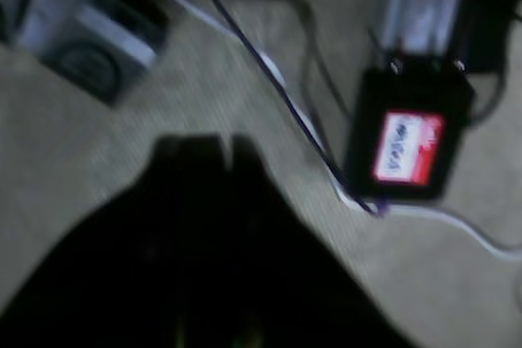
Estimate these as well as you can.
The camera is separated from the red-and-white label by 21.4 inches.
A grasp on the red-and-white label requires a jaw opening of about 2.0 inches.
